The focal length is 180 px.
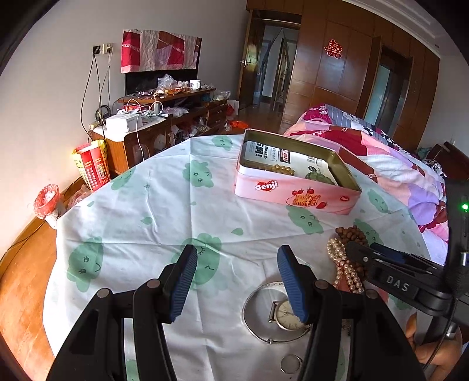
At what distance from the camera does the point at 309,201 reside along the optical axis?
0.818 feet

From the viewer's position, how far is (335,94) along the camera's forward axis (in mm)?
2235

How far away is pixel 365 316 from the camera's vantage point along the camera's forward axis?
0.048 metres

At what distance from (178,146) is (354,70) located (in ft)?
10.451

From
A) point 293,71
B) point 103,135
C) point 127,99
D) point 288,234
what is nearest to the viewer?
point 288,234

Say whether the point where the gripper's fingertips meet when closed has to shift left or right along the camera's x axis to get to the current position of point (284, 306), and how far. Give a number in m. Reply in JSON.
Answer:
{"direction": "right", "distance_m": 0.044}

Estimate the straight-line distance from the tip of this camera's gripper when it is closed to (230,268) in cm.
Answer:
5.1

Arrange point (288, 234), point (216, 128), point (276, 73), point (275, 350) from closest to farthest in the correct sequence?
point (275, 350)
point (288, 234)
point (216, 128)
point (276, 73)

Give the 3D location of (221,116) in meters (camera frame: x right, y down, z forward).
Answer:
(-0.171, -0.993, 1.932)

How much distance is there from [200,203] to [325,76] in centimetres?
314.7

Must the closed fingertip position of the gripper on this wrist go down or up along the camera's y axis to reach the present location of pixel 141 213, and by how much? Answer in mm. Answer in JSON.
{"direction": "up", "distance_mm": 22}

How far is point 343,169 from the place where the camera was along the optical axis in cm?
30.0

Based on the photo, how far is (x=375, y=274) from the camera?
11.0 centimetres

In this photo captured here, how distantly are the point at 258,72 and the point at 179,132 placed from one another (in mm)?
2957

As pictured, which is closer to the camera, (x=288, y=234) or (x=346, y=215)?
(x=288, y=234)

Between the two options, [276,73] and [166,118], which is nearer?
[166,118]

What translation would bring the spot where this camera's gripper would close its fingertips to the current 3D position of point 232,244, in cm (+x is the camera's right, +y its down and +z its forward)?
(-0.5, 1.1, 6.2)

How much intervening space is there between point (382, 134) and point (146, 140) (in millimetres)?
2142

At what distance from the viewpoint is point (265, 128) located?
244.3cm

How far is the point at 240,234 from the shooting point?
20.3 cm

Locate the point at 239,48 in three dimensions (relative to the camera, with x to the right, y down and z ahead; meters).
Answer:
(0.052, -2.545, 2.180)

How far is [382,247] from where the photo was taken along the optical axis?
0.171 m

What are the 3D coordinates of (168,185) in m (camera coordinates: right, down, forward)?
(-0.096, -0.023, 0.244)

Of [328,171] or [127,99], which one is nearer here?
[328,171]

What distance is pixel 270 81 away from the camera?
3.601 m

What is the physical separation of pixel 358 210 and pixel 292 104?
3.055 m

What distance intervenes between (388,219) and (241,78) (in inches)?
127.81
